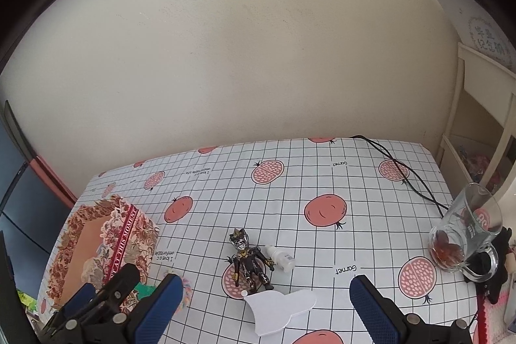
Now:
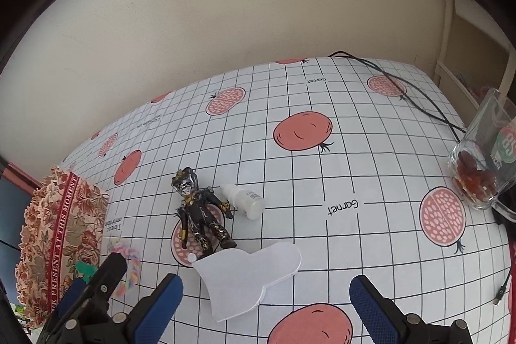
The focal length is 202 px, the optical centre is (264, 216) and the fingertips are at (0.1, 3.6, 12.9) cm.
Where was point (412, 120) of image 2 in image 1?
[408, 203]
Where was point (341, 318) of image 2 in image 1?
[337, 340]
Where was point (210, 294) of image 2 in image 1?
[255, 318]
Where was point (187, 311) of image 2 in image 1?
[230, 329]
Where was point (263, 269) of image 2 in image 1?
[291, 305]
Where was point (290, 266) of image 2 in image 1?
[309, 304]
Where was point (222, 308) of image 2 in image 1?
[262, 327]
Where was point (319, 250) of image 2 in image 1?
[327, 296]
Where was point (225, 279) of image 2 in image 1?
[266, 309]
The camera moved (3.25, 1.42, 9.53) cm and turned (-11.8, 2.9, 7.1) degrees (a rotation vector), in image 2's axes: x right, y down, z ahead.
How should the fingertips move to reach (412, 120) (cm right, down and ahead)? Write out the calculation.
Match in image 1: (408, 203)
Lens distortion: too large to triangulate
Depth by eye ≈ 18.8 cm
Right of the camera ≈ 19.4 cm
Down from the camera ≈ -12.6 cm
Offset = (right, down, depth) - fingertips = (19.4, -12.6, 18.8) - (0.1, 3.6, 12.9) = (19.3, -16.2, 5.9) cm
Between the fingers? no
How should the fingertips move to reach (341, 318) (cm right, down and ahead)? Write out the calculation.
Match in image 1: (337, 340)
Lens distortion: too large to triangulate
Depth by eye ≈ 14.0 cm
Right of the camera ≈ 6.2 cm
Down from the camera ≈ 8.3 cm
Offset = (right, down, depth) - fingertips = (6.2, 8.3, 14.0) - (0.1, 3.6, 12.9) = (6.1, 4.7, 1.1) cm
Between the fingers? no
